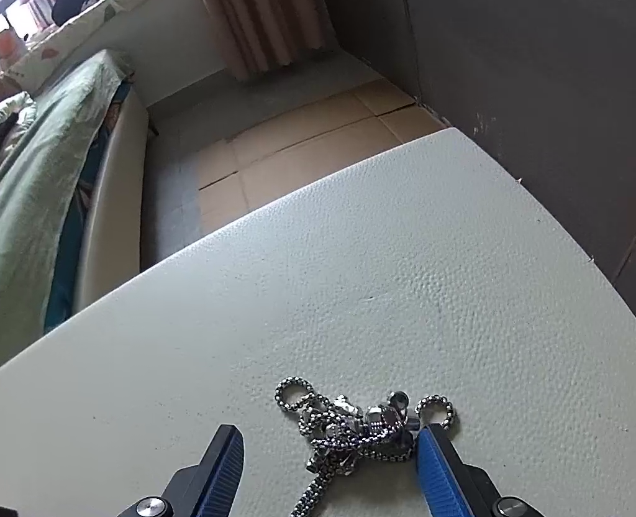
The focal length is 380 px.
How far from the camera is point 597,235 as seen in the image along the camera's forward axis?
51.2cm

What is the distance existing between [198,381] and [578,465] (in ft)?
0.488

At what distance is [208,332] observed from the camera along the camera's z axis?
164 mm

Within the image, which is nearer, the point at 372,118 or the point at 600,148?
the point at 600,148

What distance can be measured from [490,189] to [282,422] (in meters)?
0.138

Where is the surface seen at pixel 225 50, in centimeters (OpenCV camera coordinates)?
(-33.4, -78.5, 123.8)

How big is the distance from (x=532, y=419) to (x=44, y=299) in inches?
20.28

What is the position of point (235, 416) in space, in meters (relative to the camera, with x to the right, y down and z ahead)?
(-0.032, 0.059, 0.135)

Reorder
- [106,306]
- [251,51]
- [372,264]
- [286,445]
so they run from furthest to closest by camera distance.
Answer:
1. [251,51]
2. [106,306]
3. [372,264]
4. [286,445]

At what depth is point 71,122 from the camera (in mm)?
665

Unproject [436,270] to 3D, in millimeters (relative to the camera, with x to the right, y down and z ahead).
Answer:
(47, 4, 149)

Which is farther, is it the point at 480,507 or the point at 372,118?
the point at 372,118

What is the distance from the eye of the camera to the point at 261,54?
1.287 metres

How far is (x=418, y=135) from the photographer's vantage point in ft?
3.039

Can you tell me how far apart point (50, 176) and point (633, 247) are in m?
0.924

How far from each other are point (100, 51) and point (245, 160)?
75.1 centimetres

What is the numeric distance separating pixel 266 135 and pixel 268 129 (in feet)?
0.115

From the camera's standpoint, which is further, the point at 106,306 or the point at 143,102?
the point at 143,102

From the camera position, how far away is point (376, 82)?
1168mm

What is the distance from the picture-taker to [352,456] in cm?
11.2

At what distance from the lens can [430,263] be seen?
152 mm

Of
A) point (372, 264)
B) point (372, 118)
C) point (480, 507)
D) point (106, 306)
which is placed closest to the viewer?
point (480, 507)

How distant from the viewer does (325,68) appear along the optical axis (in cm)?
134.6
